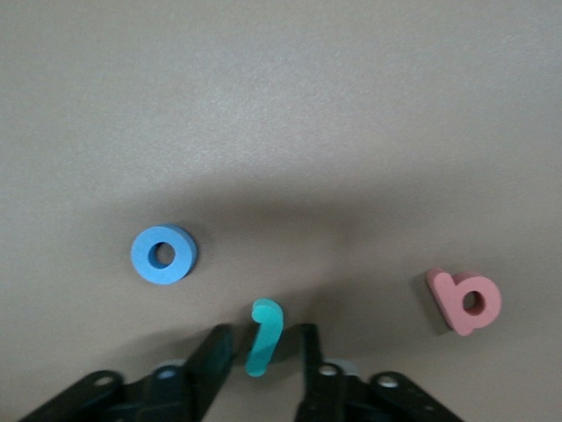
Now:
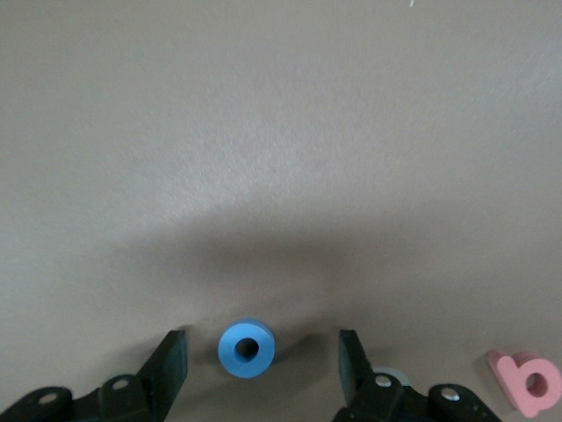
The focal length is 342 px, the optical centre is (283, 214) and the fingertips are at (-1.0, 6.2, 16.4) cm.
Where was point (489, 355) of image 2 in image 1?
[428, 273]
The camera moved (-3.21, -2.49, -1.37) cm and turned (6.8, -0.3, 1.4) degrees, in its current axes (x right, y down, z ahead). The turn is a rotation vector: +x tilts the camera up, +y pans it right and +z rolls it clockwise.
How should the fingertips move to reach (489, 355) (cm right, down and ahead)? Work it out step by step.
Match in image 1: (428, 273)
Lens distortion: small
Without the rotation = (428, 273) rotated by (-6.8, 0.3, -1.4) degrees = (436, 312)
Shift in x = 436 - 489 = -53 px
Pixels from centre = 436 - 283 = 153 px
Depth = (focal length × move right - pixels from centre × move ahead) / shift = (342 × (-3.21) - 153 × (-1.37)) / (-53) = (-1097.82 - (-209.61)) / (-53) = -888.21 / (-53) = 16.8 cm
Right of the camera ≈ 10.3 cm
Down from the camera ≈ 7.0 cm
Offset = (right, down, depth) - fingertips = (10.3, 7.0, 16.8) - (-1.0, 6.2, 16.4) = (11.3, 0.8, 0.4) cm
If I closed now, would that point be between the fingertips? no
